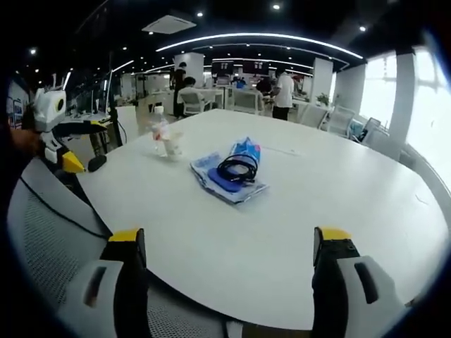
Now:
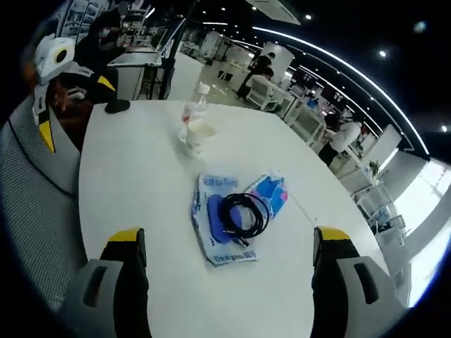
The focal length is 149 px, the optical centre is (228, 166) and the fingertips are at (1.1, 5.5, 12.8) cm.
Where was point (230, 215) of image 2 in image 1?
[229, 172]
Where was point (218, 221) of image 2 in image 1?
[224, 180]
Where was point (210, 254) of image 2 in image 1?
[234, 199]
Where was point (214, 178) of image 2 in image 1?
[202, 160]
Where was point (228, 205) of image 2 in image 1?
[224, 169]
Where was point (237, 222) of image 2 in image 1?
[236, 173]
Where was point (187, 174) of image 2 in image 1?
[181, 169]
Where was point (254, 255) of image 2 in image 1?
[264, 185]
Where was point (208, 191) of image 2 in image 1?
[204, 169]
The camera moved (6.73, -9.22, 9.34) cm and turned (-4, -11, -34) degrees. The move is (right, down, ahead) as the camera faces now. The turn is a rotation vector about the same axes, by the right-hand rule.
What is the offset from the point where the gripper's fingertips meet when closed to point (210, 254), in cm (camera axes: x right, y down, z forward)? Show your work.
In image 1: (234, 199)
Lens distortion: too large to triangulate
Depth ≈ 23.3 cm
Right of the camera ≈ -3.2 cm
Down from the camera ≈ 16.0 cm
Offset = (right, down, depth) - fingertips = (-3.2, 16.0, 23.3) - (1.1, 5.5, 12.8) = (-4.3, 10.5, 10.5) cm
Between the fingers? no
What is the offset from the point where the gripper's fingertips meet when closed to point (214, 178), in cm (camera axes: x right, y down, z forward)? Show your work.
In image 1: (202, 160)
Lens distortion: small
Corrected for the turn = (202, 160) rotated by (4, 11, 34) degrees = (240, 145)
Parallax in y = 145 - 178 = -33 px
Pixels from centre = 145 - 166 = -21 px
Depth = (focal length · move down - pixels from centre · move ahead) / parallax = (149 · (-9.22) - (-21) · 9.34) / (-33) = (-1373.78 - (-196.14)) / (-33) = -1177.64 / (-33) = 35.7 cm
Right of the camera = (x - centre x) · depth / focal length = (214 - 228) · 35.7 / 149 = -3.4 cm
Down from the camera = (y - centre y) · depth / focal length = (178 - 166) · 35.7 / 149 = 2.9 cm
Offset = (right, down, depth) - fingertips = (-3.4, 2.9, 35.7) - (1.1, 5.5, 12.8) = (-4.5, -2.6, 22.9) cm
Between the fingers? no
